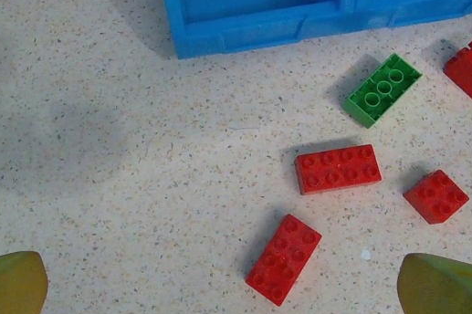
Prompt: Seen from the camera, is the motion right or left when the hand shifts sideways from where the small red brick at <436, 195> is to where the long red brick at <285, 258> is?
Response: left

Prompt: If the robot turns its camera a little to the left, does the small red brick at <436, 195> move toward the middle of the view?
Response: no

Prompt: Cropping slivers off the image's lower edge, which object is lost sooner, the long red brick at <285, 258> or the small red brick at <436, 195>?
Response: the long red brick

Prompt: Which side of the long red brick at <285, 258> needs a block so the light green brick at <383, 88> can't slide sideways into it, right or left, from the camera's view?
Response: right

